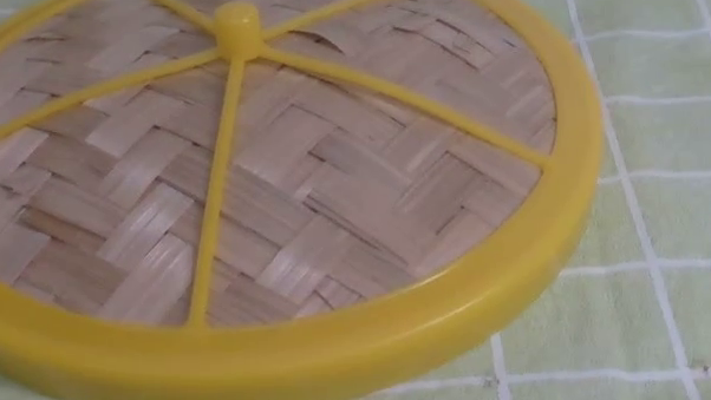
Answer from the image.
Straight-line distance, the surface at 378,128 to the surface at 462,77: 4 centimeters.
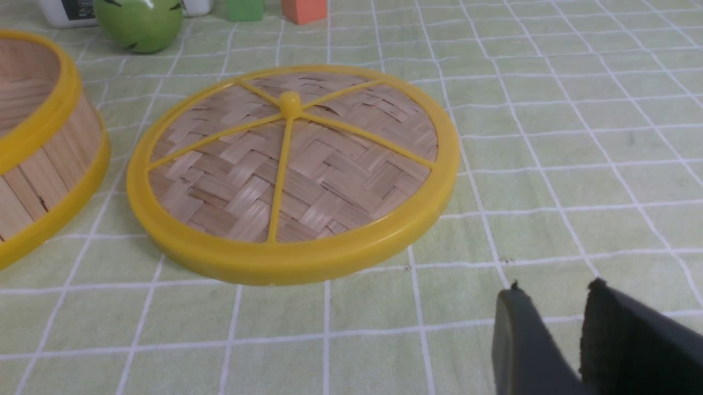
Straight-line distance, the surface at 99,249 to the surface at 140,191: 4 centimeters.
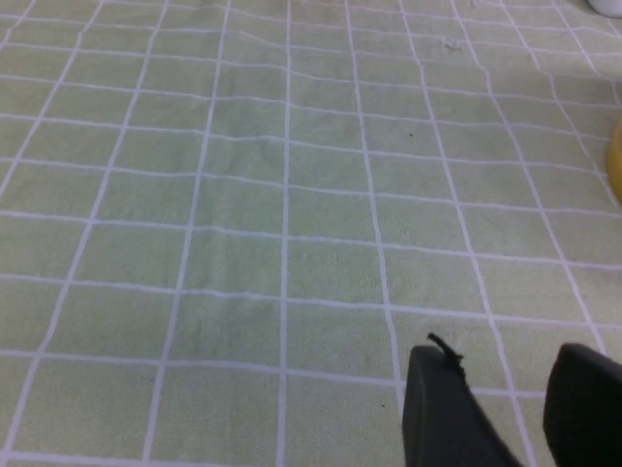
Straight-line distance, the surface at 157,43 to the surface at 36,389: 31 centimeters.
